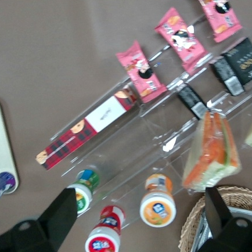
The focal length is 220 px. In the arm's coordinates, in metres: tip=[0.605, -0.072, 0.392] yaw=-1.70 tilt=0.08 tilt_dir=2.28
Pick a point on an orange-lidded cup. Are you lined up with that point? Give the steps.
Orange-lidded cup: at (158, 207)
Where the gripper would land: (162, 103)
Offset right in the picture ≈ -0.001 m
Offset up in the picture ≈ -0.127 m
Picture right, in the arm's axes = (cos(yaw), sin(yaw)) = (cos(-1.70), sin(-1.70)) = (-0.129, -0.992)
Picture up, in the arm's axes = (-sin(yaw), cos(yaw)) = (0.992, -0.129)
Move = offset right × picture right + offset up × picture up = -0.001 × (-0.129, -0.992) + (-0.127) × (0.992, -0.129) = (-0.126, 0.017) m
New position = tip + move = (0.605, -0.072) + (-0.126, 0.017) = (0.479, -0.055) m
Length of the move = √((-0.126)² + 0.017²) = 0.127 m
Lined up (within 0.02 m)? 0.127 ≥ 0.02, so no
